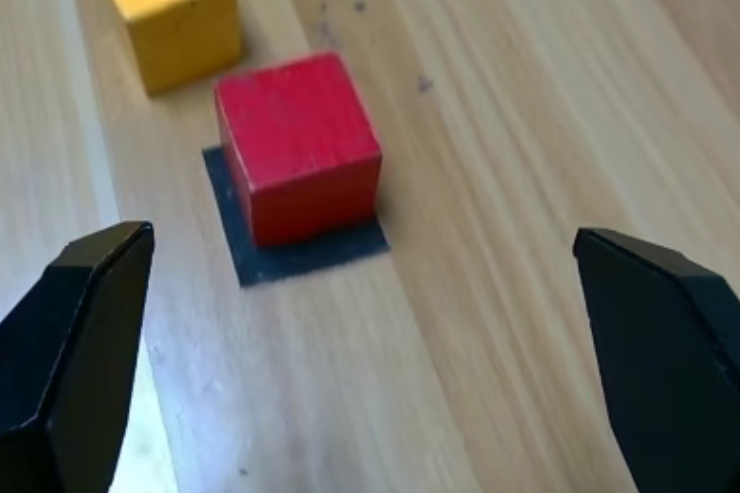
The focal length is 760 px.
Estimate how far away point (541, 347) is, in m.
0.226
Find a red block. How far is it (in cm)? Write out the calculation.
Location: (295, 145)
Endpoints: (279, 65), (324, 231)
Size in pixels = √((324 − 279)² + (231 − 65)²) = 172 px
Actual size ≈ 5.3 cm
Depth = focal length × actual size / size in pixels = 760 × 5.3 / 172 = 23.4 cm
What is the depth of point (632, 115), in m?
0.269
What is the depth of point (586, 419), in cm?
21.5
